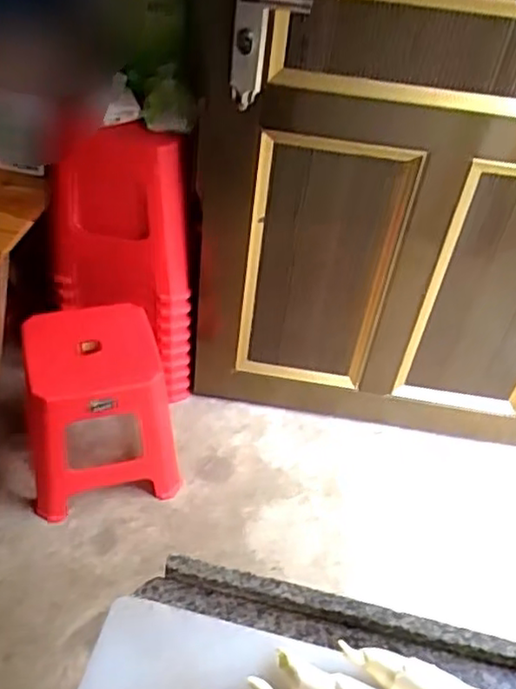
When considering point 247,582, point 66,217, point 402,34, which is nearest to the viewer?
point 247,582

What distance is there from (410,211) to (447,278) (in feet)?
0.62

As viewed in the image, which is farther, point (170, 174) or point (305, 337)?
point (305, 337)

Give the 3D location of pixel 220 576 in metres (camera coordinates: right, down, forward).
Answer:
(-0.031, 0.189, 0.537)

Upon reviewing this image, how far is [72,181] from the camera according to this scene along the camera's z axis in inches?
59.52

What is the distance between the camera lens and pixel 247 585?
53.6cm

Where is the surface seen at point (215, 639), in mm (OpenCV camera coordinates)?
(-33, 228, 505)

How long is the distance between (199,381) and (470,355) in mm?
680

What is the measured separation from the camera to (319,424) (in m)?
1.78

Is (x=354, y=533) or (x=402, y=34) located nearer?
(x=402, y=34)

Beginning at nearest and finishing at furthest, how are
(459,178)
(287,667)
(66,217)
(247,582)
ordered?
(287,667)
(247,582)
(459,178)
(66,217)

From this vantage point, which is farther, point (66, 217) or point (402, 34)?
point (66, 217)

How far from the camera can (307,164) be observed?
1.38 m

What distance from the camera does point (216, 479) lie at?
5.340 feet

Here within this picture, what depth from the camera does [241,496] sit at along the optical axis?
158.4 cm

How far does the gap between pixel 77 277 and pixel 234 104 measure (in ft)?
1.87

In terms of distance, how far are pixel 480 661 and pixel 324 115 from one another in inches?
40.25

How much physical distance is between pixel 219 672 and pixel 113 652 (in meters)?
0.08

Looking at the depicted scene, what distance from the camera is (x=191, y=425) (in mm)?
1712

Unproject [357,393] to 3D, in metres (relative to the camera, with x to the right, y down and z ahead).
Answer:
(0.252, 0.127, 1.729)

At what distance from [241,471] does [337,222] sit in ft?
2.06

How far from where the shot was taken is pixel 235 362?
5.681ft

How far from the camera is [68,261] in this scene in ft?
5.24
